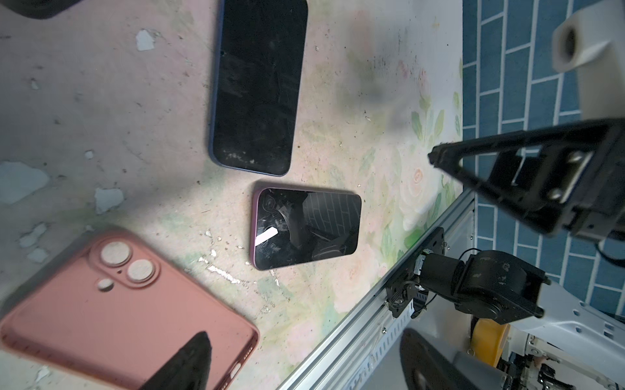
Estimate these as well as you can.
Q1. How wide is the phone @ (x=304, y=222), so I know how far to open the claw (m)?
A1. 0.071 m or so.

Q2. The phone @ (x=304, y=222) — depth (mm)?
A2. About 226 mm from the camera.

